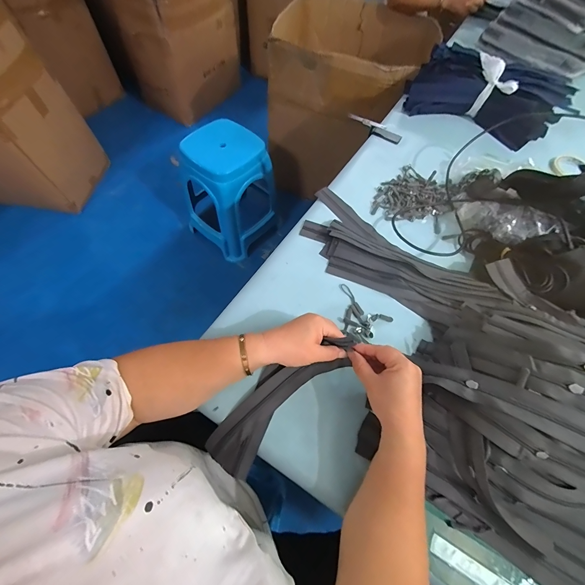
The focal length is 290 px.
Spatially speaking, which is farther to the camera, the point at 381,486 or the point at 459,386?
the point at 459,386

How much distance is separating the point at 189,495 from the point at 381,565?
8.21 inches

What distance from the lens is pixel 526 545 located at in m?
0.347

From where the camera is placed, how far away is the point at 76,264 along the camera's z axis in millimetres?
1465

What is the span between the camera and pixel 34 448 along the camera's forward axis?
0.716 ft

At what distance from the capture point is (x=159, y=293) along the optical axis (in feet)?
5.149

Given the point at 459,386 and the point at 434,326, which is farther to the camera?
the point at 434,326

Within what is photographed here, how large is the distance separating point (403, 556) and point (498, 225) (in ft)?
1.713

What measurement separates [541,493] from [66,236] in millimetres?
1877

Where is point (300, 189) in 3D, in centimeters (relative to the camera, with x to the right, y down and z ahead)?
(3.8, -50.9, 142.0)

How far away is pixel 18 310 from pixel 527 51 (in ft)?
7.295

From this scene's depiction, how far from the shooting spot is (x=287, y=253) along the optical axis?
53.3 cm

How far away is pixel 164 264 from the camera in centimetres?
152.7

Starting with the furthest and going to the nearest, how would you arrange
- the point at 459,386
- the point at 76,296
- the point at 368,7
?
the point at 76,296 → the point at 368,7 → the point at 459,386

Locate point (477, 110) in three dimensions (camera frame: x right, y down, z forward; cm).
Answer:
(47.6, -46.8, 73.9)

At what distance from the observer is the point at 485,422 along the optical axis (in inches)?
13.72

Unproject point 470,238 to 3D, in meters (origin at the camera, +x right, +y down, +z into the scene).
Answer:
(0.356, -0.108, 0.575)

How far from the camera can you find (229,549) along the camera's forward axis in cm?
25.8

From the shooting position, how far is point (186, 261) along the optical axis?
5.043 ft

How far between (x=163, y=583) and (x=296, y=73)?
1321 mm

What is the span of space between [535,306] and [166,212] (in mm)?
1558

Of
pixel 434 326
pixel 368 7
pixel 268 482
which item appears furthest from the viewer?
pixel 368 7

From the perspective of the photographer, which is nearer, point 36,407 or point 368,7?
point 36,407
